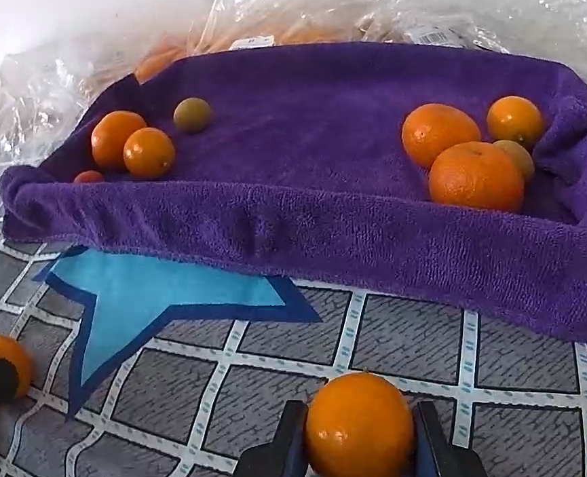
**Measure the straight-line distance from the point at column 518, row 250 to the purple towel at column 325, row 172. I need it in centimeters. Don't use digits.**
Twelve centimetres.

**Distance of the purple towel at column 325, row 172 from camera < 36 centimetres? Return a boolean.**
True

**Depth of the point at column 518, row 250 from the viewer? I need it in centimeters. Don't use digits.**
Twelve centimetres.

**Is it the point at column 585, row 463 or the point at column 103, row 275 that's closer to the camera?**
The point at column 585, row 463.

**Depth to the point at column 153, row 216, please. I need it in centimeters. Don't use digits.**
Nineteen centimetres.

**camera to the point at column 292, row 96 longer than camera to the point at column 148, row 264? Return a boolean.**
True

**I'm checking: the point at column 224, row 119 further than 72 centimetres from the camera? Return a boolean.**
False

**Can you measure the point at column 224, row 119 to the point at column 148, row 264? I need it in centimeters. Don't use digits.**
Fourteen centimetres.

